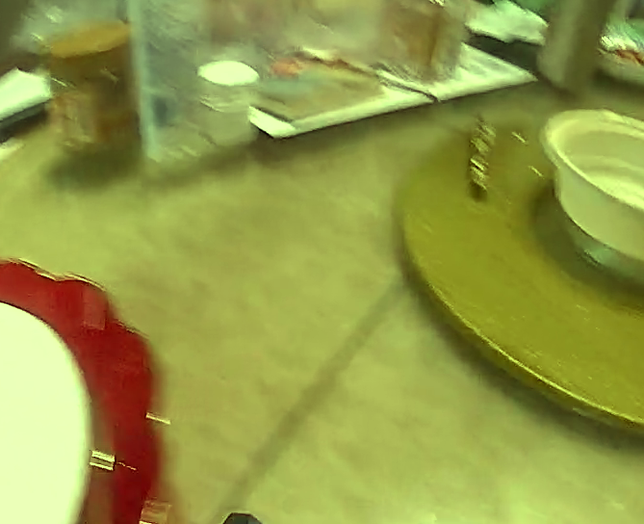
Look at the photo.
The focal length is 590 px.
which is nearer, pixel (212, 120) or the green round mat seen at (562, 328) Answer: green round mat seen at (562, 328)
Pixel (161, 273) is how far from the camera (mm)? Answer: 352
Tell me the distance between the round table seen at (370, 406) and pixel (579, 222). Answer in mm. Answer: 178
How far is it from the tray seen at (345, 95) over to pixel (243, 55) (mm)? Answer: 101
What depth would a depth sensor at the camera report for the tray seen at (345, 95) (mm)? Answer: 464
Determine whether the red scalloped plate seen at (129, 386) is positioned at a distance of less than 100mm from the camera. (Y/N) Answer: N
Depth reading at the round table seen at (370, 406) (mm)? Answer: 282
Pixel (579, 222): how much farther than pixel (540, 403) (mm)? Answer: 61
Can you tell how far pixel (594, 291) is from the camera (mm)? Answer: 321
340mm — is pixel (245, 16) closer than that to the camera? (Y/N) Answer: N
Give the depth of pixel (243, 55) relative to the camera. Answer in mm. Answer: 487
